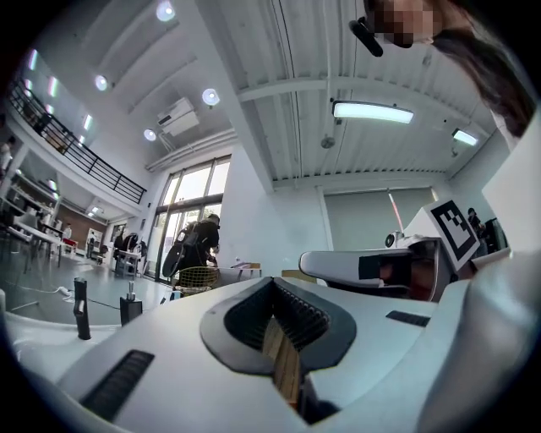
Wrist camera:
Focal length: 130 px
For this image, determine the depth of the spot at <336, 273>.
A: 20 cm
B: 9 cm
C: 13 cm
B
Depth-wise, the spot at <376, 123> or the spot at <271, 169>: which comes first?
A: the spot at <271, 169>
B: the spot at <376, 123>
B
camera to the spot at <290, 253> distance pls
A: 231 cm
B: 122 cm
A
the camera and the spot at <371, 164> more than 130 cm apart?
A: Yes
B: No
A
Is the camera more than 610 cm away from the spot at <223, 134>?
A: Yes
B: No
B
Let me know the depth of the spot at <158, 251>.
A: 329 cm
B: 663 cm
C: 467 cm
A
